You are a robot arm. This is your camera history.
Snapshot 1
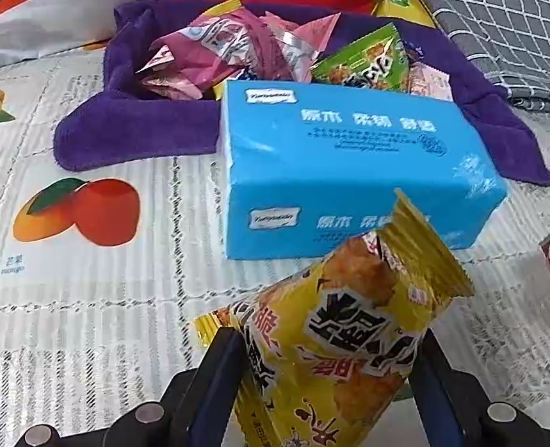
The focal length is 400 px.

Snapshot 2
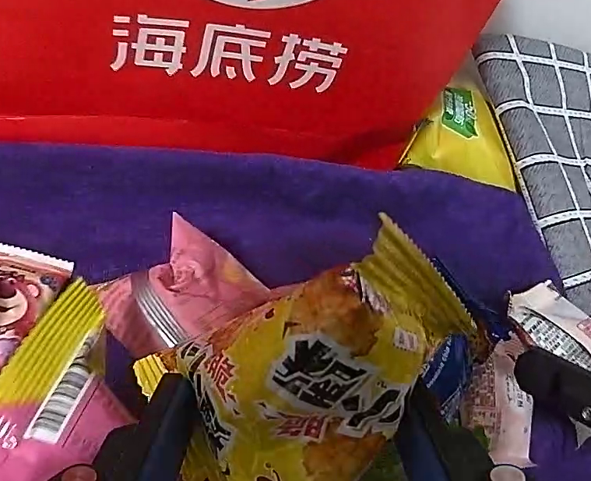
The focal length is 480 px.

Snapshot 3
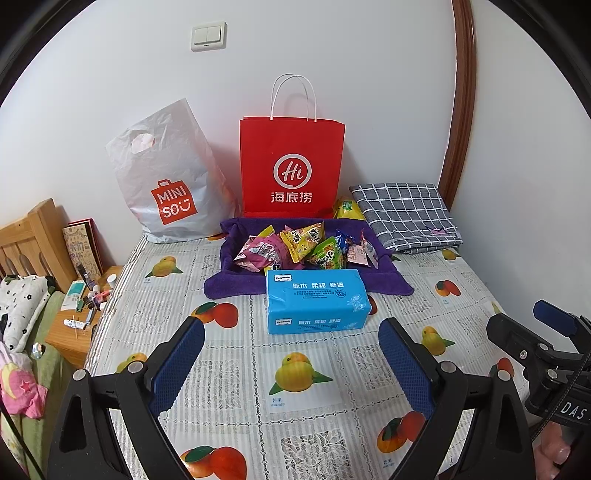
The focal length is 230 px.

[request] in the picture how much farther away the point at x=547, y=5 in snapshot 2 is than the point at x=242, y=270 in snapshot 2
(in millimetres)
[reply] It's 104 mm farther away.
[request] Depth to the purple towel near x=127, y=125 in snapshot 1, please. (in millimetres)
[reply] I'd estimate 229 mm.
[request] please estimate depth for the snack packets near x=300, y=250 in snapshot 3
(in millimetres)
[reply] About 419 mm from the camera.
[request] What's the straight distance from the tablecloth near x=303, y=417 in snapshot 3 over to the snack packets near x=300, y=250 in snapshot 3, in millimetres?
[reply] Roughly 284 mm.
